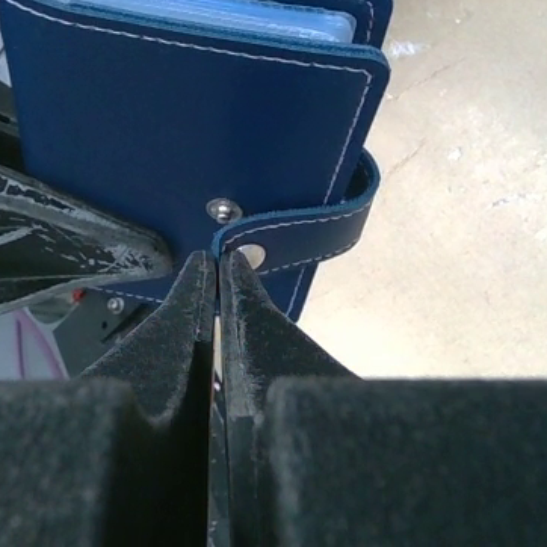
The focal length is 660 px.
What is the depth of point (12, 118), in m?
0.17
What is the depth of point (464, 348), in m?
0.38
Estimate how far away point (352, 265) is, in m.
0.43
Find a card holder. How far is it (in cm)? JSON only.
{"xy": [192, 112], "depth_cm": 13.3}
